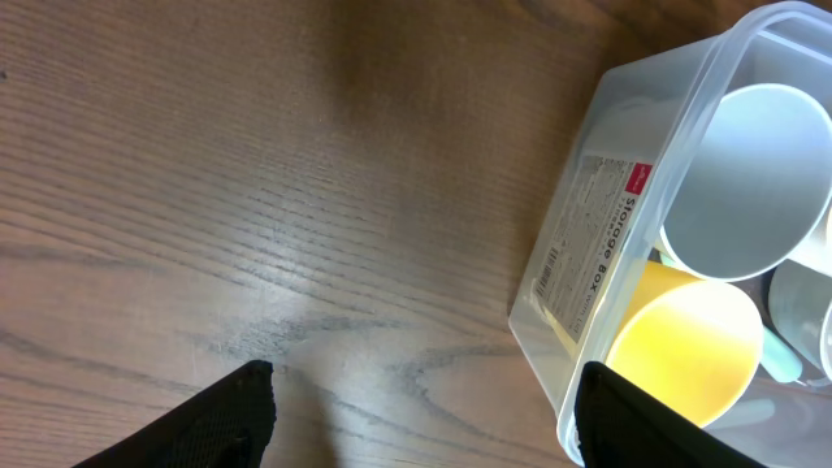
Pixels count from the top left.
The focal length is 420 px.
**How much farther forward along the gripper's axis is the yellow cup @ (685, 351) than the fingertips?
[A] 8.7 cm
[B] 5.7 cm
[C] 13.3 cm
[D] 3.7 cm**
A

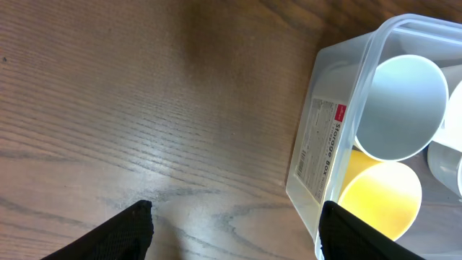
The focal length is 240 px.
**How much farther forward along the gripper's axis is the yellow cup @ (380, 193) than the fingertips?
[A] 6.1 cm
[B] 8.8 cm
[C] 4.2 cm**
B

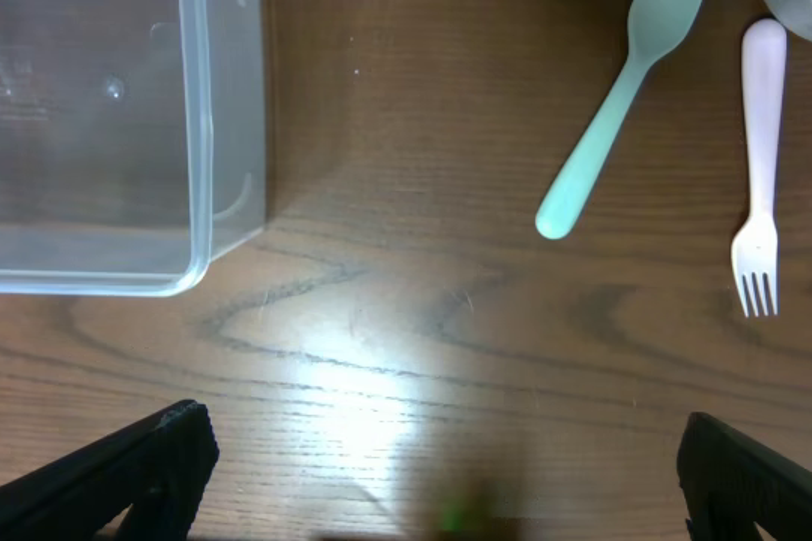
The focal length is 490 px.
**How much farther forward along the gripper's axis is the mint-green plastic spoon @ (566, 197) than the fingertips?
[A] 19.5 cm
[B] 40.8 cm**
A

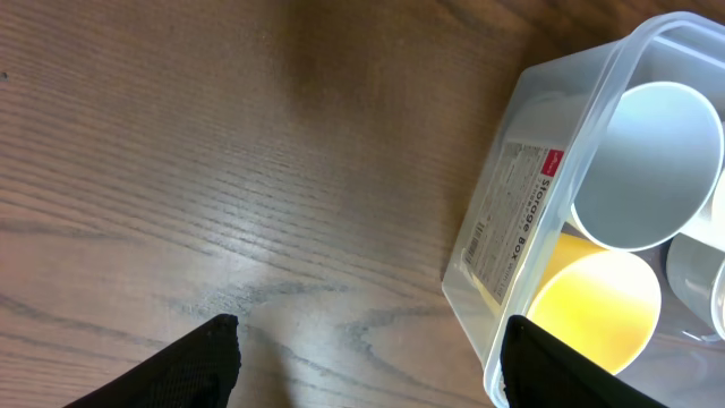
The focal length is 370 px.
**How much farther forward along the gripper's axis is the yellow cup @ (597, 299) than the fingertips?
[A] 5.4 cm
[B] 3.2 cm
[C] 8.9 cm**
C

